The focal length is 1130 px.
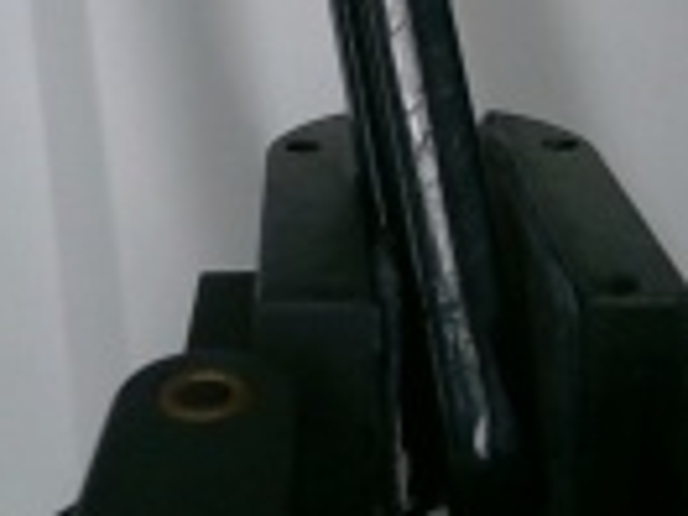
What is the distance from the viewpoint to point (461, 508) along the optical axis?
8.4 cm

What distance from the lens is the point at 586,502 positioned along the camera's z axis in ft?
0.262

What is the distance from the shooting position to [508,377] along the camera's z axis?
0.085 m

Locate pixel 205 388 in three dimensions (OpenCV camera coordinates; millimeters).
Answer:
(-9, 8, 74)

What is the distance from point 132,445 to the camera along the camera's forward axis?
6.8 cm

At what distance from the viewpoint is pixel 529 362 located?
85 mm

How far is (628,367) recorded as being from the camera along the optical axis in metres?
0.077

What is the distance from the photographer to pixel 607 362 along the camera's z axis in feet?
0.252

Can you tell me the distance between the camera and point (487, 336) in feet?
0.278

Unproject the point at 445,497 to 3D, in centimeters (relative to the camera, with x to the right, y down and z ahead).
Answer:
(0.7, 1.7, 8.5)

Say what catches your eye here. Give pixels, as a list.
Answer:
- bar (372, 23)
